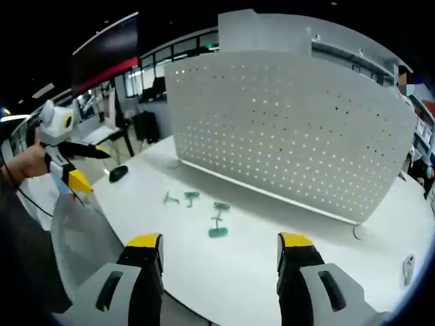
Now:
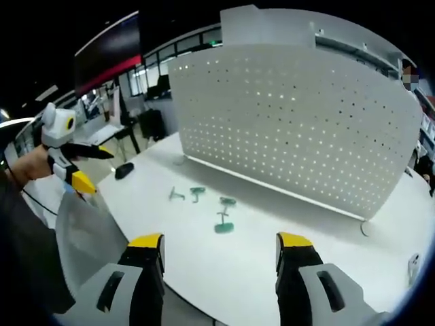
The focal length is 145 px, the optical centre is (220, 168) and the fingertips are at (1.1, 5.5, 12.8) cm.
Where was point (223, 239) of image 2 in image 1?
[217, 243]
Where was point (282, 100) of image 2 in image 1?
[277, 108]
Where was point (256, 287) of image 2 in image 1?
[252, 291]
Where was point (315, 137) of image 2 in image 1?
[308, 144]
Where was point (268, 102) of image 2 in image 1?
[263, 109]
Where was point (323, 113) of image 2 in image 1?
[317, 121]
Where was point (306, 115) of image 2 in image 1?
[300, 122]
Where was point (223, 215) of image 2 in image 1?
[217, 220]
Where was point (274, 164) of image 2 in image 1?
[268, 169]
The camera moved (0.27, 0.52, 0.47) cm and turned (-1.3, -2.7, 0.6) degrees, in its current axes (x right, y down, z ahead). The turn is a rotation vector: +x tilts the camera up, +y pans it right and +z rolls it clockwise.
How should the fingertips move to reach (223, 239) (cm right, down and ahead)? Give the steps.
Match in image 1: (217, 243)
Lens distortion: small
Corrected for the turn = (217, 243) rotated by (1.3, 2.7, -0.6) degrees = (225, 239)
Shift in x = 225 − 223 = 2 px, too small to triangulate
Depth by eye ≈ 29.1 cm
Right of the camera ≈ 0.7 cm
Down from the camera ≈ 15.7 cm
From the fingertips = (right, down, depth) − fingertips = (0.7, 15.7, 29.1) − (1.1, 5.5, 12.8) = (-0.4, 10.2, 16.3) cm
Between the fingers? no
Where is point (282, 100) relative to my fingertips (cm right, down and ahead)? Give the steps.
Match in image 1: (277, 108)
Lens distortion: too large to triangulate
Depth by eye ≈ 25.5 cm
Right of the camera ≈ 12.8 cm
Down from the camera ≈ -13.9 cm
From the fingertips = (right, down, depth) − fingertips = (12.8, -13.9, 25.5) − (1.1, 5.5, 12.8) = (11.7, -19.4, 12.7) cm
Between the fingers? no
